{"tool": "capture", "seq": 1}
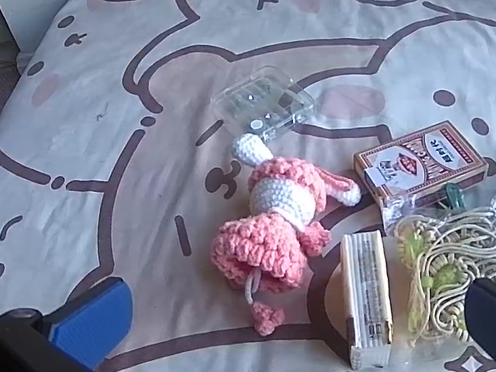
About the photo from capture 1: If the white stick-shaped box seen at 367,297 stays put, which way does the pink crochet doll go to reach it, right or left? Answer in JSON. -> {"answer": "right"}
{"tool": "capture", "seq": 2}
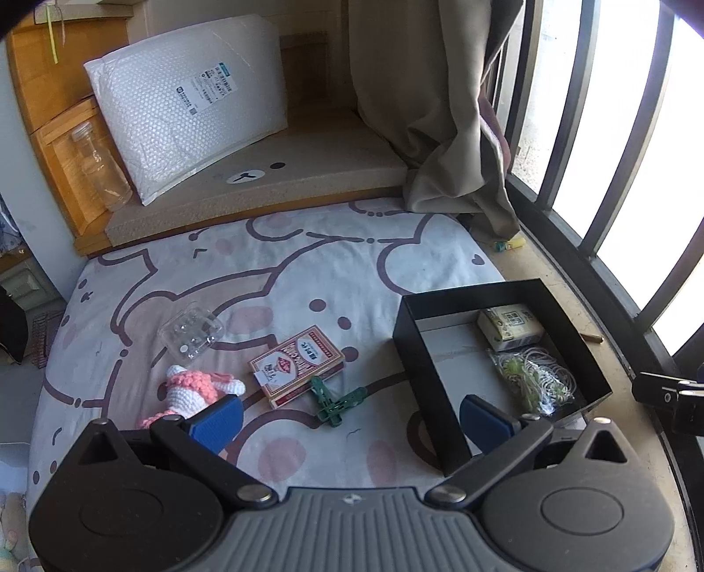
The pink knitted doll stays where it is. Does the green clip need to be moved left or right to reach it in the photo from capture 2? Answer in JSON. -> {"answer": "left"}
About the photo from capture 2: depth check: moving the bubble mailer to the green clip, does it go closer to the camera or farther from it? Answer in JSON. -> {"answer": "closer"}
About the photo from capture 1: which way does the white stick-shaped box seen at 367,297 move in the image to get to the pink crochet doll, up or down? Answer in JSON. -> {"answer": "up"}
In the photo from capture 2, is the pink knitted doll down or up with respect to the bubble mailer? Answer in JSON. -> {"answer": "down"}
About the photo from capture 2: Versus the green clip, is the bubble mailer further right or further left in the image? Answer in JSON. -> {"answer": "left"}
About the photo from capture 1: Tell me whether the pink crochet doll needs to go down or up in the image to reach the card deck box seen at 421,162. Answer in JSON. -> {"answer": "up"}
